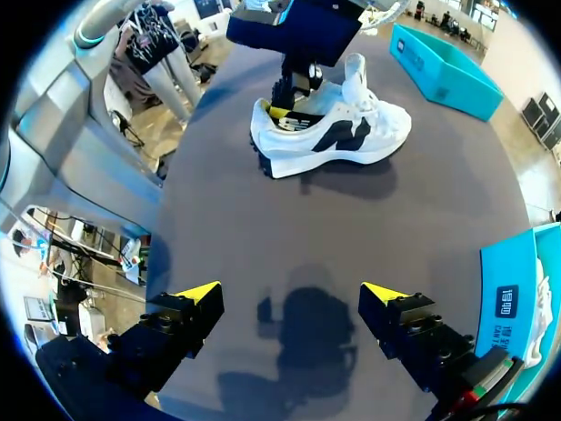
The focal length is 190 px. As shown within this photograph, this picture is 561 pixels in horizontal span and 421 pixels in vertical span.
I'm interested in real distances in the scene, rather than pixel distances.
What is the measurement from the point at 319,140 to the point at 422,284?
26.6cm

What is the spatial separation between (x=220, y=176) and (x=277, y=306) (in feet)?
0.796

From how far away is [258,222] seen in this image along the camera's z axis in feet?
0.966

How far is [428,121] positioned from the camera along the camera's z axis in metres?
0.317

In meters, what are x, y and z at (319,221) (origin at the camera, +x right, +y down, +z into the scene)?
(0.058, 0.016, 0.279)

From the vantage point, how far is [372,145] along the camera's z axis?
0.872 ft

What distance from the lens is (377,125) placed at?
0.824 feet

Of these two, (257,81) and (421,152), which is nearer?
(421,152)

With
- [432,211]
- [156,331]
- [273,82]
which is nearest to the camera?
[156,331]

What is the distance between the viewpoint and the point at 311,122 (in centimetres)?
26.0

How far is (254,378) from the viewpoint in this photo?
0.206m

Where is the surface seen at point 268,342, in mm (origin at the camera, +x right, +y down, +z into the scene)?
(-20, 189, 227)

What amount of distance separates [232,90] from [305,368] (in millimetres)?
633

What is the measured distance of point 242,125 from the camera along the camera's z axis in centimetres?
38.0

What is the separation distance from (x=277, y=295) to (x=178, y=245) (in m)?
0.195

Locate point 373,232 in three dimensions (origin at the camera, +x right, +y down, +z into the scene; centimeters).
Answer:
(13.8, 3.2, 26.0)

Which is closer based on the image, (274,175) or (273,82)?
(274,175)

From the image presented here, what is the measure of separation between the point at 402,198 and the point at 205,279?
34.5 cm

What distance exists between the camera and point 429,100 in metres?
0.340

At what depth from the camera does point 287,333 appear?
229 mm

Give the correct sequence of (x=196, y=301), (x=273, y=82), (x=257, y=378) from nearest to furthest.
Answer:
(x=196, y=301)
(x=257, y=378)
(x=273, y=82)

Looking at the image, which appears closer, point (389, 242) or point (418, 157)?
point (389, 242)

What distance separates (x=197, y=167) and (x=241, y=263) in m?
0.215
